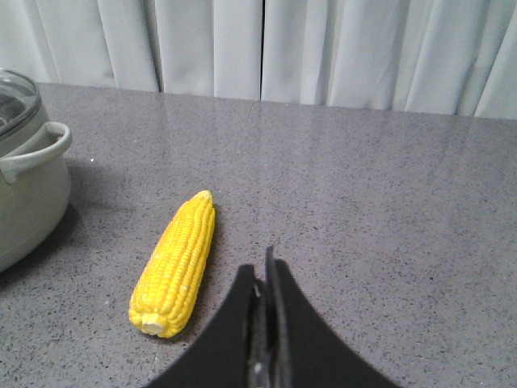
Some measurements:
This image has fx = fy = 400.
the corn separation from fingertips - 23.9 cm
